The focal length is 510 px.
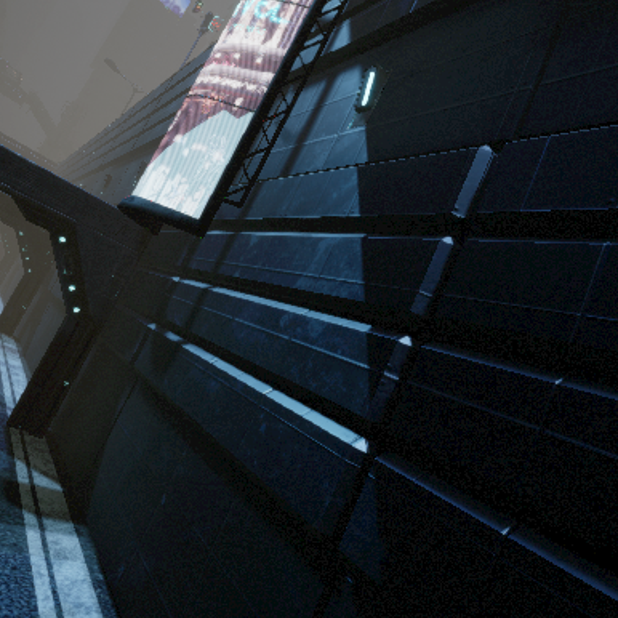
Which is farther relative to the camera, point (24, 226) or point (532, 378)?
point (24, 226)

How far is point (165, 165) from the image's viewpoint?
14948 mm

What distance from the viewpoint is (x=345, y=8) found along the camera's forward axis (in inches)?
341

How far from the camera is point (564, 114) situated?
13.6 feet

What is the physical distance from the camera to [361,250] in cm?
520

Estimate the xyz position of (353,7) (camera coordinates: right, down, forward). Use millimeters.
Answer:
(758, -5139, 8407)

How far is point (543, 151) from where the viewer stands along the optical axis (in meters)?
3.86

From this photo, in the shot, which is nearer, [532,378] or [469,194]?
[532,378]

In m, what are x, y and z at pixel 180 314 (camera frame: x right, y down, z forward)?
(-2.02, 0.06, 8.26)

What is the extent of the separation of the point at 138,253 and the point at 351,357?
8.23m

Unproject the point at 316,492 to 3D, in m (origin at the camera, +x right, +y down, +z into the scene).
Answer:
(0.07, 1.47, 4.24)

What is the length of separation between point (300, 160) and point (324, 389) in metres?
4.38

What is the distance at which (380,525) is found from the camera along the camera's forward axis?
11.9 ft

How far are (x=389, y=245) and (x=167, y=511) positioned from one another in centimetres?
418

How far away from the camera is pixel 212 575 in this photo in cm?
518

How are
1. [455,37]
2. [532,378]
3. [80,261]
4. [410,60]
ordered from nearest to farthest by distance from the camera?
[532,378] < [455,37] < [410,60] < [80,261]

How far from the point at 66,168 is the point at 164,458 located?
39634 mm

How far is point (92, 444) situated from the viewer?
937 cm

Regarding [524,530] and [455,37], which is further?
[455,37]

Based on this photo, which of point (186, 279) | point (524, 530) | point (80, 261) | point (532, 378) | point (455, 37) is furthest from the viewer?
point (80, 261)

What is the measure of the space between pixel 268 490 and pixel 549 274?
309 cm

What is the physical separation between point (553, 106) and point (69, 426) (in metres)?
10.4

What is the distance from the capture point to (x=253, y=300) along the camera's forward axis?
659 centimetres
